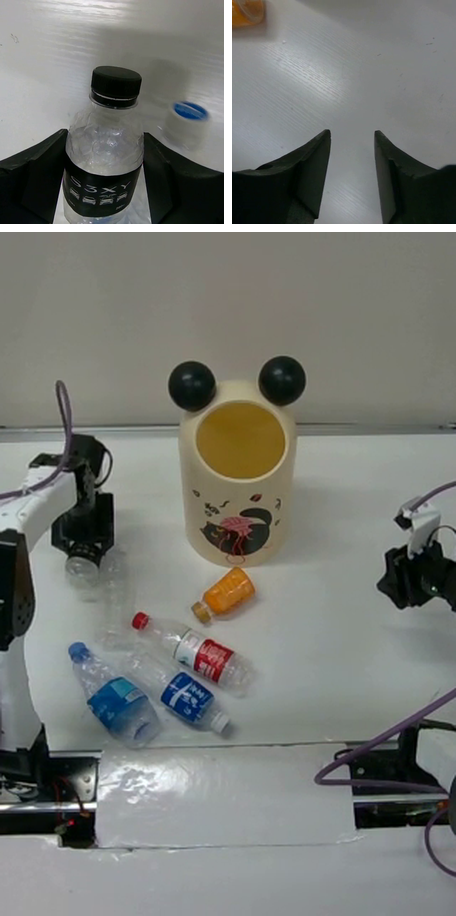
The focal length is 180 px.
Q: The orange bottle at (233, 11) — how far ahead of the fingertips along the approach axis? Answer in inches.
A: 6.9 inches.
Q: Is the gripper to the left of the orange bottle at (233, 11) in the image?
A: no
